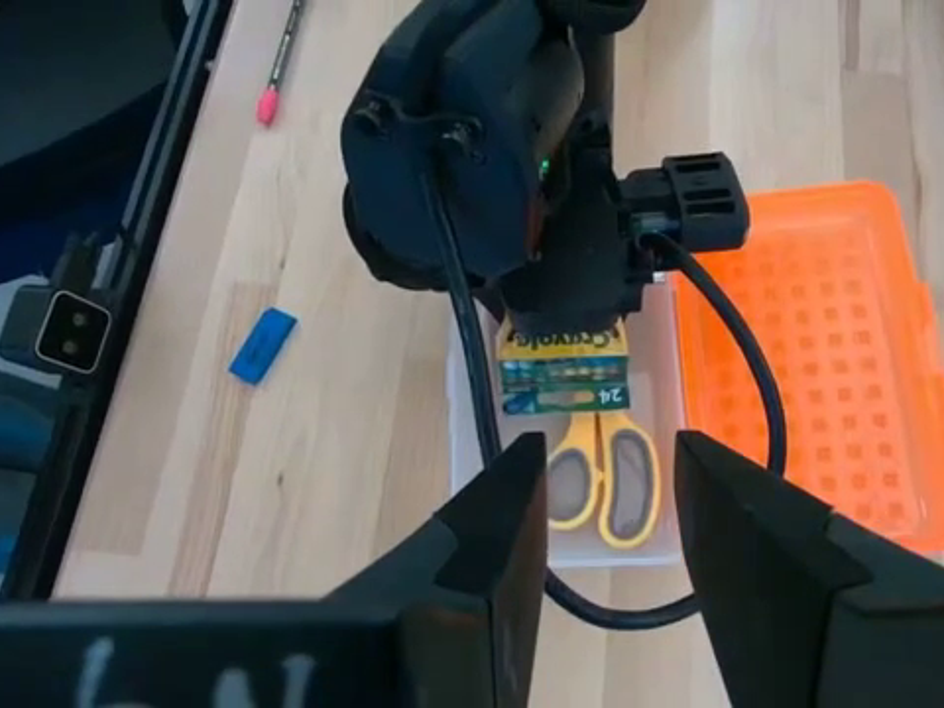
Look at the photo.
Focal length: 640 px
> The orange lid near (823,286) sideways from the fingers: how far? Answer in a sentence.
To line the gripper up with the orange lid near (823,286), it needs to move 6.3 in to the right.
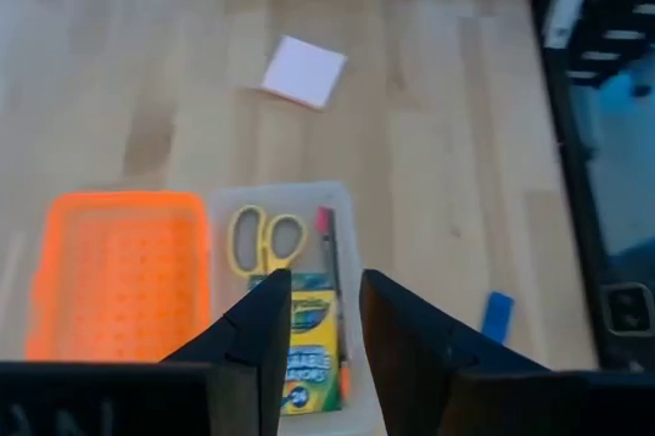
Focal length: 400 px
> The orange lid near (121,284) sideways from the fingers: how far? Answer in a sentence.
To line the gripper up with the orange lid near (121,284), it needs to move 6.5 in to the left.
